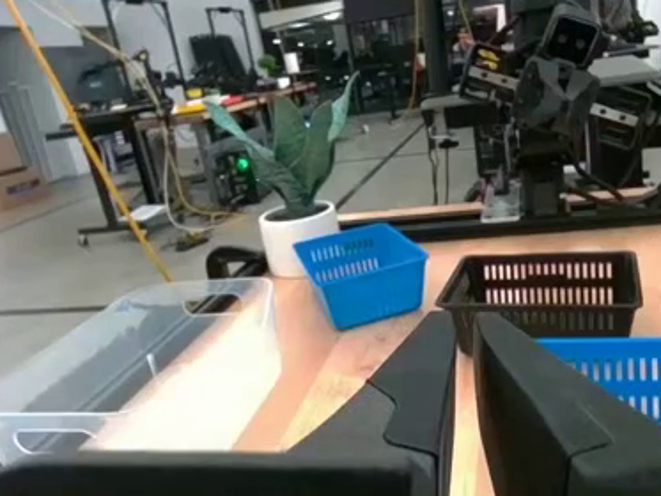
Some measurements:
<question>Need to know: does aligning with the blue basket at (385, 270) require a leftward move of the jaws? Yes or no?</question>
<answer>Yes.</answer>
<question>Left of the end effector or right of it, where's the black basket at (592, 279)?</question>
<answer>right</answer>
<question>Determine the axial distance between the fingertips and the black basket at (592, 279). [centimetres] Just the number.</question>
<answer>37.3</answer>
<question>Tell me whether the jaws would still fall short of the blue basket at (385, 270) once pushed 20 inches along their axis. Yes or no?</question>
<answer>No.</answer>
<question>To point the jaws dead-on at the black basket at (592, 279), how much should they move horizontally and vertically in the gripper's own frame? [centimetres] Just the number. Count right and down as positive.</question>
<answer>15.4, 14.9</answer>
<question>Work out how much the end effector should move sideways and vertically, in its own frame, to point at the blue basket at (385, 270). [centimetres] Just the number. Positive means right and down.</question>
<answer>-3.2, 15.2</answer>
